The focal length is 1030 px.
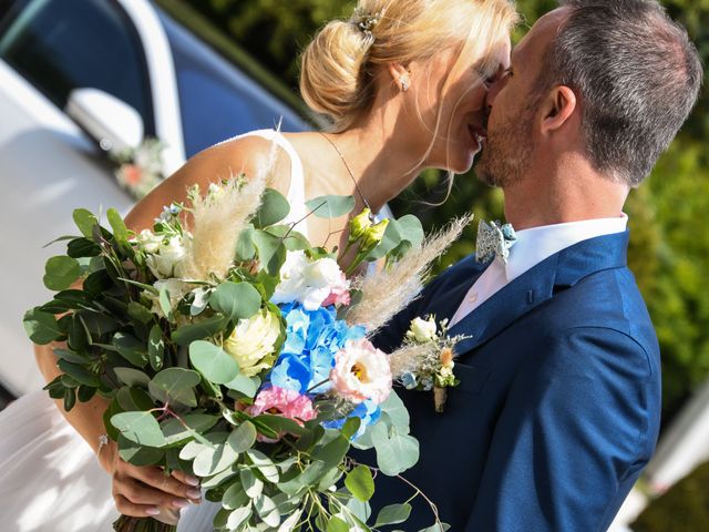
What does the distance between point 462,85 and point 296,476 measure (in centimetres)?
128

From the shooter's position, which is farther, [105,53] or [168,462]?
[105,53]

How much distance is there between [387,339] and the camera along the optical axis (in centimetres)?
284

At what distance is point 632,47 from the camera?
2498 millimetres

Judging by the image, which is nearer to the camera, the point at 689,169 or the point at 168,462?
the point at 168,462

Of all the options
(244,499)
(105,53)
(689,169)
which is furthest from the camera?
(689,169)

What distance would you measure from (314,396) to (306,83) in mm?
1169

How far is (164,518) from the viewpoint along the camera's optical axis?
2252mm

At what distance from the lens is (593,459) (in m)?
2.09

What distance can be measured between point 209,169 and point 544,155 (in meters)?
0.83

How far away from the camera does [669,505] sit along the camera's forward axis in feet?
17.0

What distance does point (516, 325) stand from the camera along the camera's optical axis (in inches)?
92.0

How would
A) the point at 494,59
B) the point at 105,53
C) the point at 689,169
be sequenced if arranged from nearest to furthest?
the point at 494,59 < the point at 105,53 < the point at 689,169

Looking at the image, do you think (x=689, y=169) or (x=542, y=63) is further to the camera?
(x=689, y=169)

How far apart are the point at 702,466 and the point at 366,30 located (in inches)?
135

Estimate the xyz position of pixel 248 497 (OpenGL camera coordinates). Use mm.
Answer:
(-204, -445, -1987)

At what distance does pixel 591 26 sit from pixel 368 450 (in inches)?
46.4

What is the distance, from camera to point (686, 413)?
8.38 meters

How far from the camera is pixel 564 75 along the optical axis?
256cm

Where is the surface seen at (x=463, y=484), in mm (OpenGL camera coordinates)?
(240, -481, -2270)

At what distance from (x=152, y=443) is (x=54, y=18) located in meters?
3.44

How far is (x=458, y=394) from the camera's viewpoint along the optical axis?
7.67 feet

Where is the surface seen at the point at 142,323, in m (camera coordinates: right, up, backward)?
(-0.42, -0.11, -2.04)
